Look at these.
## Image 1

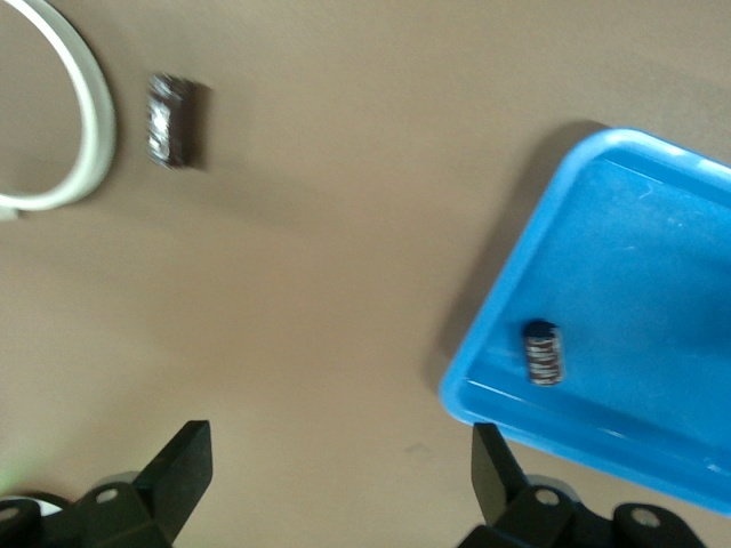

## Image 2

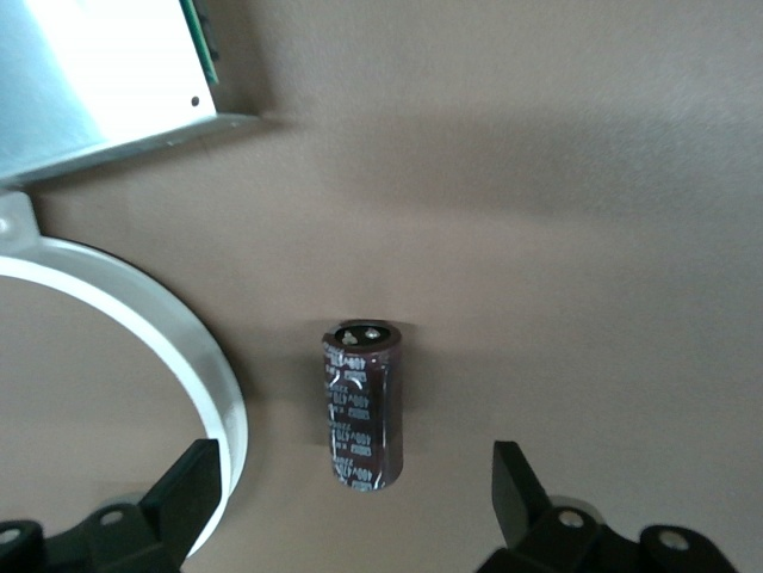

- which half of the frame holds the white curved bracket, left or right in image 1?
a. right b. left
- b. left
